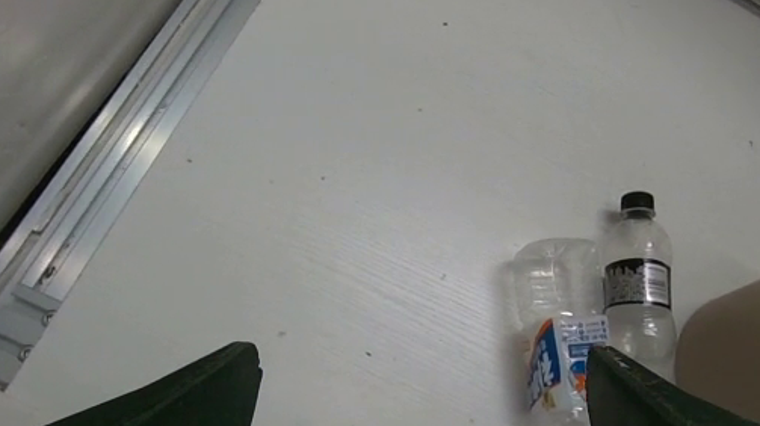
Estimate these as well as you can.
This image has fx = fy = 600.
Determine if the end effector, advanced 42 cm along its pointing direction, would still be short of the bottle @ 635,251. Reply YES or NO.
NO
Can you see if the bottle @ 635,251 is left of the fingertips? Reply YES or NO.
NO
